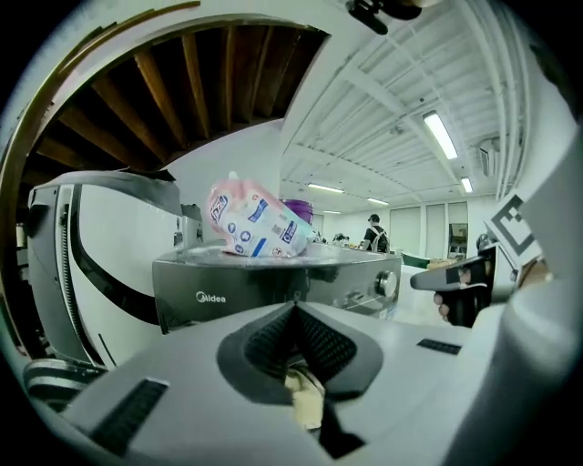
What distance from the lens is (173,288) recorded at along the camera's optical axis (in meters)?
0.156

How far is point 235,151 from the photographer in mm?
1421

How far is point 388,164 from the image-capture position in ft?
7.914

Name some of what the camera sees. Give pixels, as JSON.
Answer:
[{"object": "pale cloth", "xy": [305, 397]}]

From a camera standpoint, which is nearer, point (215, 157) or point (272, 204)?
point (272, 204)

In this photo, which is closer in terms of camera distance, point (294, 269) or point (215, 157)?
point (294, 269)

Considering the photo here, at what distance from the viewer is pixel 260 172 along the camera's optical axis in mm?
1602

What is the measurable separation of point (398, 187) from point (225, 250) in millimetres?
4677

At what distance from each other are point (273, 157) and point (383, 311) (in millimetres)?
1894

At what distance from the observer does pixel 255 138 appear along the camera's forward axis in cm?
149.6

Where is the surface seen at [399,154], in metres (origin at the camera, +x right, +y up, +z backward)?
(2.084, 1.548, -1.998)

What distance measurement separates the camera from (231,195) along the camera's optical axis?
285 mm

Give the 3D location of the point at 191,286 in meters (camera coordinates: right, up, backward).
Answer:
(-0.141, -0.074, -0.164)

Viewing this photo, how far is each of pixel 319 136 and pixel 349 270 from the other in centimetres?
248.7

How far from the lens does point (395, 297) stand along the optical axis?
0.325 metres

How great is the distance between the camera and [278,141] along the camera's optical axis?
1.643m

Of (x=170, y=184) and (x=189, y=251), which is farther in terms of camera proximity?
(x=170, y=184)

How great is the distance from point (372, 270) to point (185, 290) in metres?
0.349
